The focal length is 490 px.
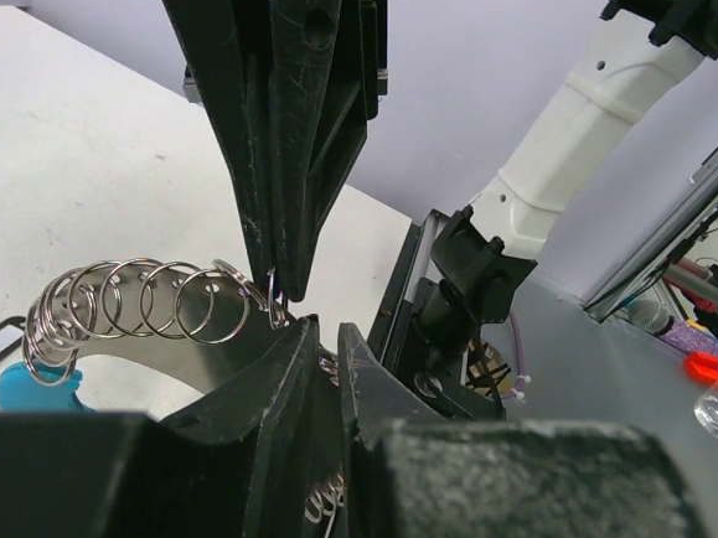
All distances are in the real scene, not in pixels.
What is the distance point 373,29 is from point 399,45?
56.5 cm

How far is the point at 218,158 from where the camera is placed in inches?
25.24

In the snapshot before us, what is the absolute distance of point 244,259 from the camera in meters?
0.508

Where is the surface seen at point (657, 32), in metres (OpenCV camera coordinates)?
(0.202, -0.160, 0.334)

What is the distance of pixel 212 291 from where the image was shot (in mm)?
150

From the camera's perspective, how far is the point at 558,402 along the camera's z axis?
21.69 inches

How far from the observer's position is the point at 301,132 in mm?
138

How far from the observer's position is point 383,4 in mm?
170

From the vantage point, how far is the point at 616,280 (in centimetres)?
72.8

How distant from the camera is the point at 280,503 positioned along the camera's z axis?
8.6 centimetres

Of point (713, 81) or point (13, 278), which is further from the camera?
point (713, 81)

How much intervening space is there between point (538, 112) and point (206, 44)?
2.090ft

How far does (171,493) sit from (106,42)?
0.919 metres

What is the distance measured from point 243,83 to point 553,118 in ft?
1.060

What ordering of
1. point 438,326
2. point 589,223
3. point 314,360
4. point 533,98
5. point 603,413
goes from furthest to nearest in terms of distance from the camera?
point 589,223 > point 533,98 > point 603,413 > point 438,326 > point 314,360

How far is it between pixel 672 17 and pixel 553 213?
15.5 centimetres

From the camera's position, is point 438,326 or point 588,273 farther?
point 588,273

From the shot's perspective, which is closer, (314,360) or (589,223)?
(314,360)

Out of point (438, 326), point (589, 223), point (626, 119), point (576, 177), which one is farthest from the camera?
point (589, 223)

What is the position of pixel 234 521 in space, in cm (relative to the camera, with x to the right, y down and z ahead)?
(-1.5, 3.1, 5.8)

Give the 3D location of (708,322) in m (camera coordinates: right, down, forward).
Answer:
(0.849, 0.131, 1.196)

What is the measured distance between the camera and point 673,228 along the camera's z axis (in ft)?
2.190

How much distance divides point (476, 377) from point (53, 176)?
0.484 m
